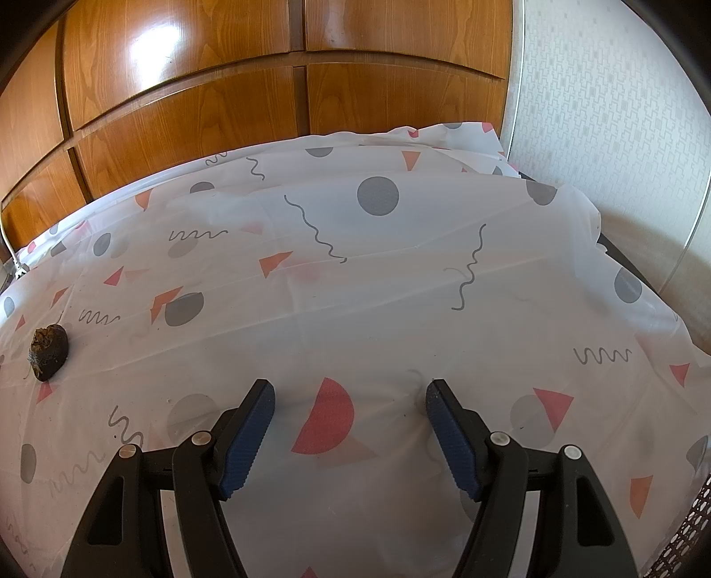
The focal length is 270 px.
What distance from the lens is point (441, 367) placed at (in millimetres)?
127

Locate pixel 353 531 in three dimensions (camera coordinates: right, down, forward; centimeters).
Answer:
(0.1, 8.3, 7.8)

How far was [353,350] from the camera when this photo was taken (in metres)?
0.134

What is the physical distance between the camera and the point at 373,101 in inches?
12.80

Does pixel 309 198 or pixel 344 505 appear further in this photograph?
pixel 309 198

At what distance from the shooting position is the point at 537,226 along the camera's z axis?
171 mm

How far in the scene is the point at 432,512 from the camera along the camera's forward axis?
0.082 meters

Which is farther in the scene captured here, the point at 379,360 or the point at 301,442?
the point at 379,360

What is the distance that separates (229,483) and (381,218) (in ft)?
0.614

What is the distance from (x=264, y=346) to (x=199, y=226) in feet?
0.545

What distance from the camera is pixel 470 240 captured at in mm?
185

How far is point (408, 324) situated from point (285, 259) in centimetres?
9.7

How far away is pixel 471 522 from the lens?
0.250ft

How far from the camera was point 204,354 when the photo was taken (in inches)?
5.21

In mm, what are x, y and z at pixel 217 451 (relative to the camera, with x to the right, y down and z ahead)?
(-40, 42, 67)

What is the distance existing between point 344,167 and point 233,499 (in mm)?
284

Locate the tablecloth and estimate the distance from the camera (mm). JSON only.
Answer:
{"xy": [400, 311], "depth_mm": 149}

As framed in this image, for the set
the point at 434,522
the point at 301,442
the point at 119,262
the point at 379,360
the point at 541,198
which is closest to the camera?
the point at 434,522
